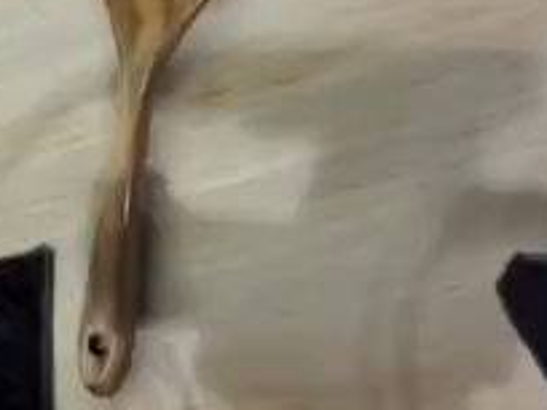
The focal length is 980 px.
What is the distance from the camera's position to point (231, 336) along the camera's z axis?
0.428 metres

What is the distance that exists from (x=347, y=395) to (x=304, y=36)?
0.505 feet

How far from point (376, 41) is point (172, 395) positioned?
17.5 centimetres

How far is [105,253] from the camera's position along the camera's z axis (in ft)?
1.358

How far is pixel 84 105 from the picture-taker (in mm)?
430

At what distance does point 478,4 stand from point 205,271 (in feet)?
0.521

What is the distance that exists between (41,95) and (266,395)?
16.5cm

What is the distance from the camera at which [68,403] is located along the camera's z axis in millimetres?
425

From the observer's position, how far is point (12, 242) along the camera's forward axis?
0.427m

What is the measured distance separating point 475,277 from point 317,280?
63 millimetres

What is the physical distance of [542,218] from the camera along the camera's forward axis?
0.432 metres

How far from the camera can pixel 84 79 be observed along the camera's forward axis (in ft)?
1.411

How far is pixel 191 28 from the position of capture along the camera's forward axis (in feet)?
1.418

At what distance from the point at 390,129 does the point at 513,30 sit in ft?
0.207

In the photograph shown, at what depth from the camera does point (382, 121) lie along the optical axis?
432mm

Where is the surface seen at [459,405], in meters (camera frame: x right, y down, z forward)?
(0.074, 0.083, 0.428)

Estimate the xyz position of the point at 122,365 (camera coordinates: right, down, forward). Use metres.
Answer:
(-0.065, 0.069, 0.415)

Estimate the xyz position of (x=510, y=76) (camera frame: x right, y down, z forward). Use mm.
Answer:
(94, -53, 434)
